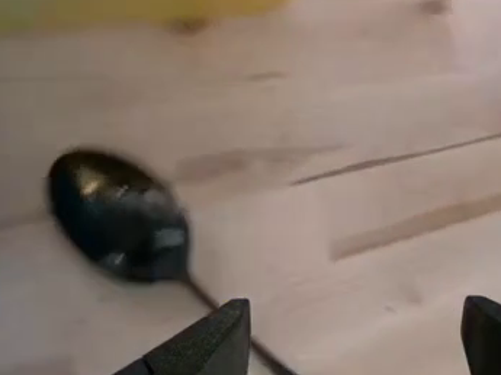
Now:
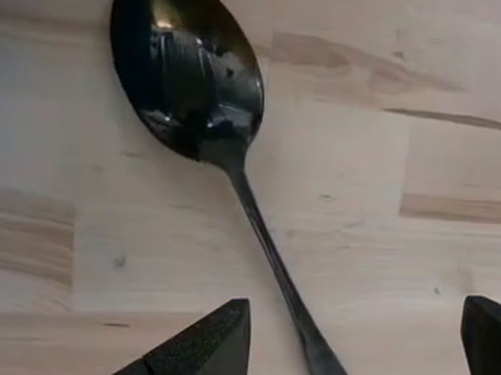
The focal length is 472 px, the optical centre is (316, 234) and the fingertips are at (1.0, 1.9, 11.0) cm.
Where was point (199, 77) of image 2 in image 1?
[132, 219]
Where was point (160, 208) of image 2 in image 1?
[137, 331]
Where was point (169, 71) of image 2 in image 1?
[107, 222]
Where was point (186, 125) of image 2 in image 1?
[136, 256]
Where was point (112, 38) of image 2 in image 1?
[58, 216]
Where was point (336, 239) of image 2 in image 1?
[289, 299]
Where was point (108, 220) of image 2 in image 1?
[98, 357]
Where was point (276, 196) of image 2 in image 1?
[227, 284]
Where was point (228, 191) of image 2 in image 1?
[187, 295]
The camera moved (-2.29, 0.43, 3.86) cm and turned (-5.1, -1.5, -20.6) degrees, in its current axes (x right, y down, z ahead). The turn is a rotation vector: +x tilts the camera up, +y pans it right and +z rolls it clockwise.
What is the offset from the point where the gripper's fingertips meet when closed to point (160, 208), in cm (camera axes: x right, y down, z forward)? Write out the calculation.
Match in image 1: (137, 331)
Lens distortion: small
Without the rotation = (137, 331) rotated by (5.1, 1.5, 20.6) degrees = (137, 223)
Shift in x = 137 - 160 = -23 px
Pixels from centre = 137 - 316 = -179 px
Depth = (focal length × move right - pixels from centre × move ahead) / shift = (472 × (-2.29) - (-179) × 3.86) / (-23) = (-1080.88 - (-690.94)) / (-23) = -389.94 / (-23) = 17.0 cm
Right of the camera = (x - centre x) × depth / focal length = (160 - 316) × 17.0 / 472 = -5.6 cm
Down from the camera = (y - centre y) × depth / focal length = (208 - 234) × 17.0 / 472 = -0.9 cm
From the fingertips = (right, down, depth) - fingertips = (-5.6, -0.9, 17.0) - (1.0, 1.9, 11.0) = (-6.6, -2.8, 6.0) cm
If I closed now, would that point be between the fingertips? no
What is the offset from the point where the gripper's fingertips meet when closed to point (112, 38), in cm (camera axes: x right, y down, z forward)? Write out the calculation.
Match in image 1: (58, 216)
Lens distortion: small
Without the rotation = (58, 216) rotated by (5.1, 1.5, 20.6) degrees = (100, 87)
Shift in y = 87 - 38 = 49 px
Pixels from centre = 87 - 234 = -147 px
Depth = (focal length × move down - pixels from centre × move ahead) / shift = (472 × 0.43 - (-147) × 3.86) / 49 = (202.96 - (-567.42)) / 49 = 770.38 / 49 = 15.7 cm
Right of the camera = (x - centre x) × depth / focal length = (112 - 316) × 15.7 / 472 = -6.8 cm
Down from the camera = (y - centre y) × depth / focal length = (38 - 234) × 15.7 / 472 = -6.5 cm
From the fingertips = (right, down, depth) - fingertips = (-6.8, -6.5, 15.7) - (1.0, 1.9, 11.0) = (-7.8, -8.4, 4.7) cm
If I closed now, would that point be between the fingertips? no
